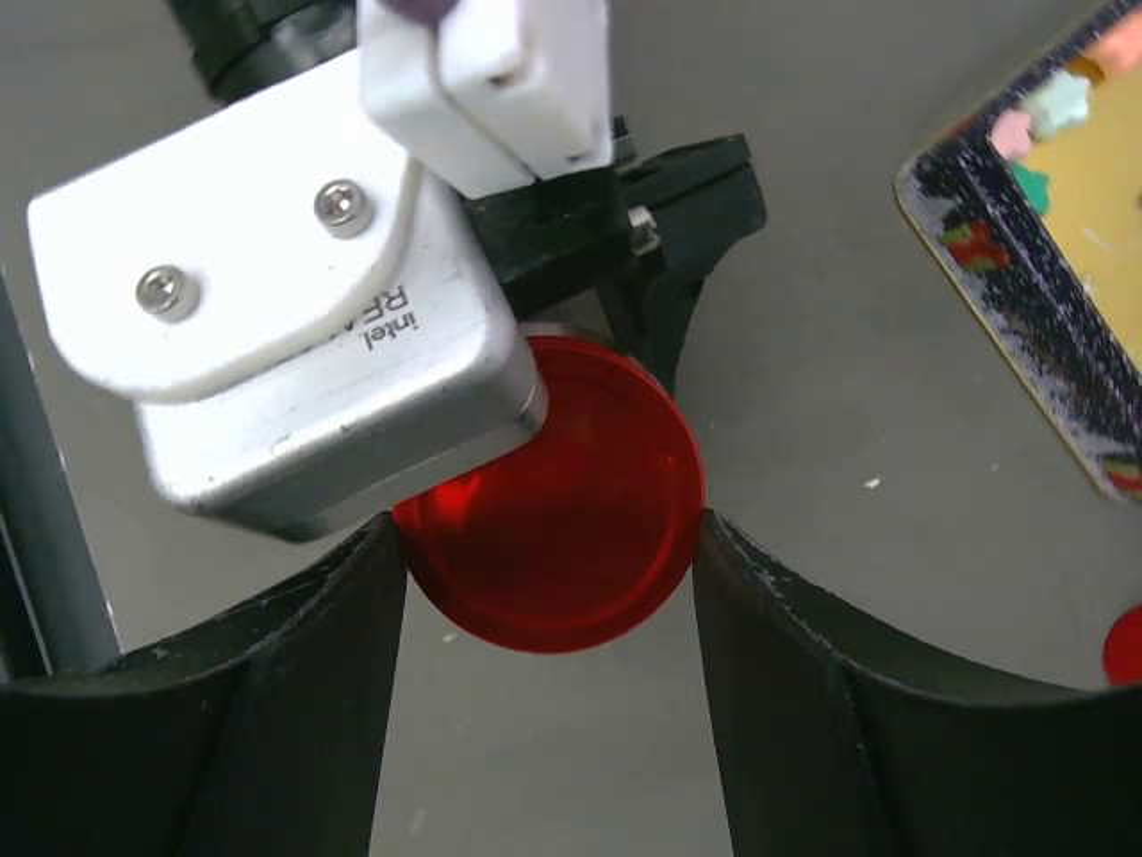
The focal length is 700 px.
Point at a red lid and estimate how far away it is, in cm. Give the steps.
Location: (561, 543)
Endpoints: (468, 631), (663, 391)
Size in pixels = √((663 - 468)² + (631 - 391)²) = 309 px
Physical size ≈ 6.2 cm
Depth = focal length × physical size / size in pixels = 700 × 6.2 / 309 = 14.0 cm
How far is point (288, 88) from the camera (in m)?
0.074
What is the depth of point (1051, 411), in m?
0.275
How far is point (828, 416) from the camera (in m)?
0.275
